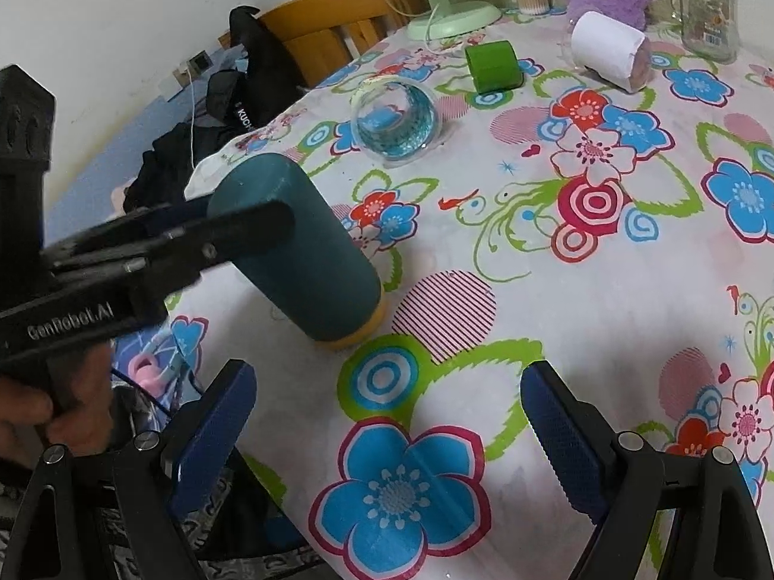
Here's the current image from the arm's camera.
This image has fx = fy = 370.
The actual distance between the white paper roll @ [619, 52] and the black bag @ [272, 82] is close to 39 inches.
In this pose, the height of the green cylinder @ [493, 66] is 2 inches.
